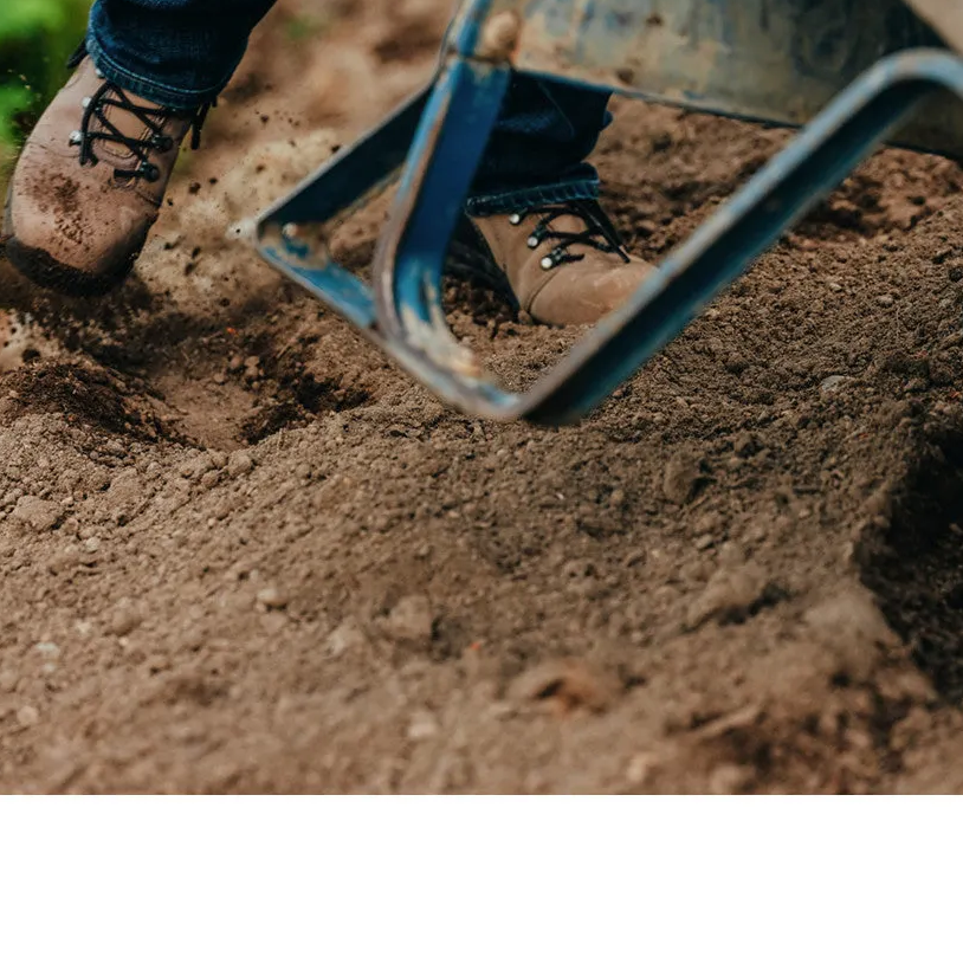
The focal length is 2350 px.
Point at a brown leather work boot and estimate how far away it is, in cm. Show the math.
Position in the image: (90, 185)
Endpoints: (41, 284), (133, 97)
Span in the image = √((133 − 41)² + (284 − 97)²) = 208 px
Real span ≈ 17.8 cm
Depth = focal length × real span ÷ span in the image = 2350 × 17.8 ÷ 208 = 201.1 cm
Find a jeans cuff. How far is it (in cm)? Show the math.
Position in the image: (147, 83)
Endpoints: (84, 49), (213, 104)
Span in the image = √((213 − 84)² + (104 − 49)²) = 140 px
Real span ≈ 11.9 cm
Depth = focal length × real span ÷ span in the image = 2350 × 11.9 ÷ 140 = 199.8 cm
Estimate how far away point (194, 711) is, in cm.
153.6
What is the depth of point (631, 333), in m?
1.472
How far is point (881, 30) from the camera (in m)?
1.590
